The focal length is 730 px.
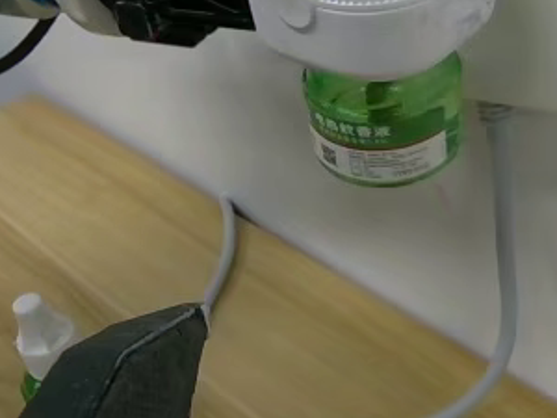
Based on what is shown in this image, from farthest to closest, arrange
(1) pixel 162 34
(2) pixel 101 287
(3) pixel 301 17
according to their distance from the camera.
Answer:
(2) pixel 101 287, (1) pixel 162 34, (3) pixel 301 17

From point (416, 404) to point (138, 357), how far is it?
31.6cm

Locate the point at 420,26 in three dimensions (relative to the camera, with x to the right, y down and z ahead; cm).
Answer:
(3.3, -4.2, 16.5)

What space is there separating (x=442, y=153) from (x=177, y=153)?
40.1 centimetres

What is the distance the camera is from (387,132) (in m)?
0.20

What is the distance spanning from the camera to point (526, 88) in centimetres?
23.4

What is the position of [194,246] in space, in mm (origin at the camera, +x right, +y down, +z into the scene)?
(-57, 27, 518)

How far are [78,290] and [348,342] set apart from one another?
19.6 cm

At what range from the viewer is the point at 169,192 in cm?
57.7

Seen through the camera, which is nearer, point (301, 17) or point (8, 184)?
point (301, 17)

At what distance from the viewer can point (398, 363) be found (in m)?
0.40

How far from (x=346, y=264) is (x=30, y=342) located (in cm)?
18.7

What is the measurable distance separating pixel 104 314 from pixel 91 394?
1.387 ft

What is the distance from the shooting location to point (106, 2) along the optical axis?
0.26 metres

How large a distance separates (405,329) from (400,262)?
0.129 ft

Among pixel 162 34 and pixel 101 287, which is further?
pixel 101 287

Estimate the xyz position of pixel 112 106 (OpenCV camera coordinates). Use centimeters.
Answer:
(-13.7, -8.5, 64.6)

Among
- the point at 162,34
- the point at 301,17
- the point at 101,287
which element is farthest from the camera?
the point at 101,287

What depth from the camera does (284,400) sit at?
39.3cm

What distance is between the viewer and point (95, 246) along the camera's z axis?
1.780 ft

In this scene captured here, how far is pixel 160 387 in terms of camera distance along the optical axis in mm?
88

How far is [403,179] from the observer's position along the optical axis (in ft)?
0.69
